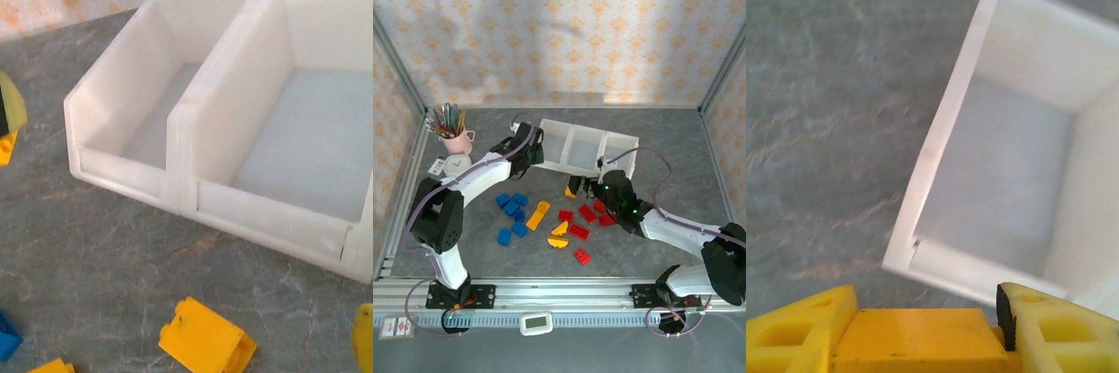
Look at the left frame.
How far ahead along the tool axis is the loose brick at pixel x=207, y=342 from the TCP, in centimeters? It's 7.0cm.
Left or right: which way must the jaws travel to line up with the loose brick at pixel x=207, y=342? Right.
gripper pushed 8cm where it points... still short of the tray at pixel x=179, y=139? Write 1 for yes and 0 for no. 1
